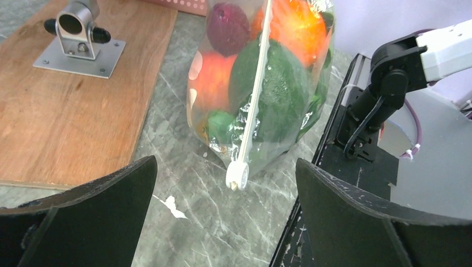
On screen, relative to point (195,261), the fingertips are higher.
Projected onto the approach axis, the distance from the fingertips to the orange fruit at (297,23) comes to 12.5 centimeters.
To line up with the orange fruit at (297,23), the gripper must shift right.
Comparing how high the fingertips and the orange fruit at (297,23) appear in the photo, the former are lower.
